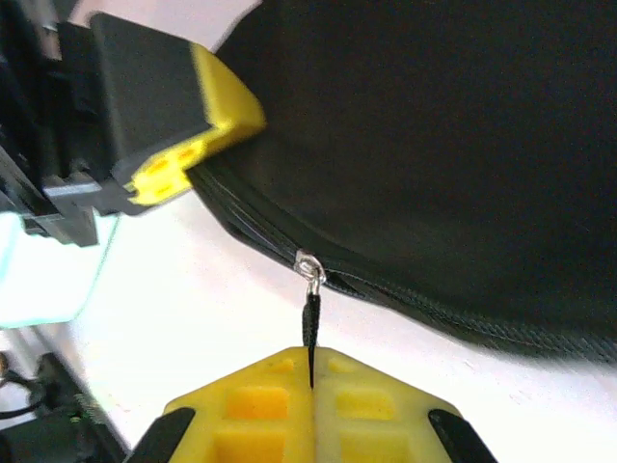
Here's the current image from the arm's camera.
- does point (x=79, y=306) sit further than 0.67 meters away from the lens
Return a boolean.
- False
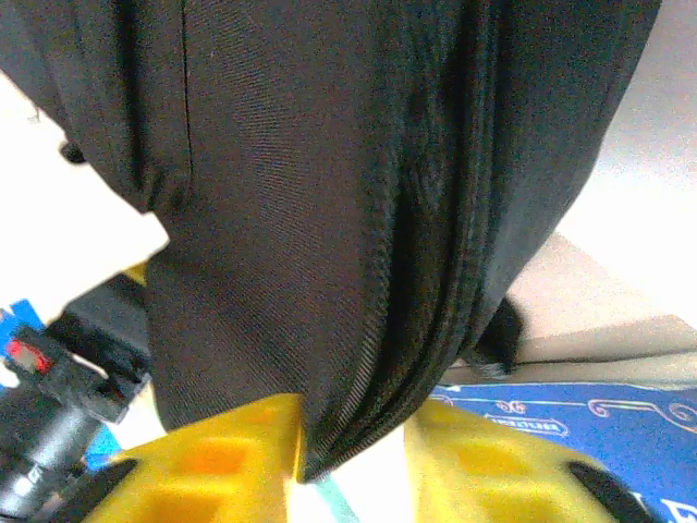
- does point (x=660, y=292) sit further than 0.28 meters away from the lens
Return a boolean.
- False
